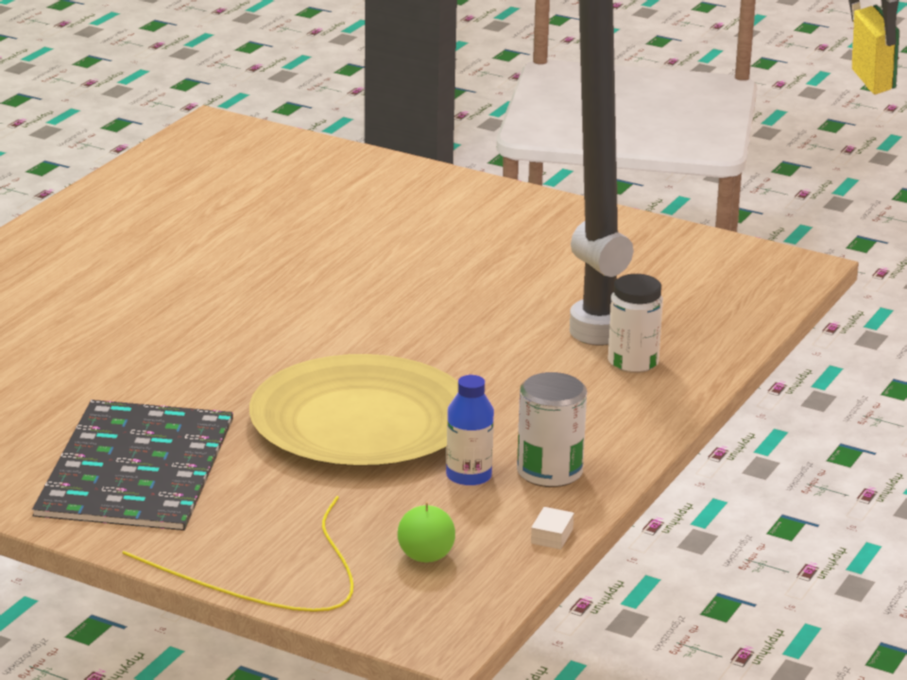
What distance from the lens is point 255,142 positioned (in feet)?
12.074

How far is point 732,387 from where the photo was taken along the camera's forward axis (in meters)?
3.066

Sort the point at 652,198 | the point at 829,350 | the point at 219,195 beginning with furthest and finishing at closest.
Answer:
the point at 652,198 > the point at 829,350 > the point at 219,195

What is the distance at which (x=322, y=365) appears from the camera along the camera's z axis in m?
3.056

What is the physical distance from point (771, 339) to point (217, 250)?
0.735m

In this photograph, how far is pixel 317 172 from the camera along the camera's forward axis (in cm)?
359.2

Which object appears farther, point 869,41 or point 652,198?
point 652,198

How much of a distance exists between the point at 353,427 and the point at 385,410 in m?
0.055

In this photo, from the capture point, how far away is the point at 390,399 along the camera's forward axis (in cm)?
301.6

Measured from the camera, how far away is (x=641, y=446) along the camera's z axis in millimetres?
2939

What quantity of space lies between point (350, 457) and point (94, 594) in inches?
50.60

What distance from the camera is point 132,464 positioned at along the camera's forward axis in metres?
2.861

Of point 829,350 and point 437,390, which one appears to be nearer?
point 437,390

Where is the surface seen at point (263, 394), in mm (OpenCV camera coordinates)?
(-221, 63, 2988)

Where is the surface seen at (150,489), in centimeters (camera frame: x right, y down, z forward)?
(-33.1, 16.4, 281.4)

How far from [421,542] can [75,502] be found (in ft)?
1.288

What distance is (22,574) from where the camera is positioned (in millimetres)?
4099
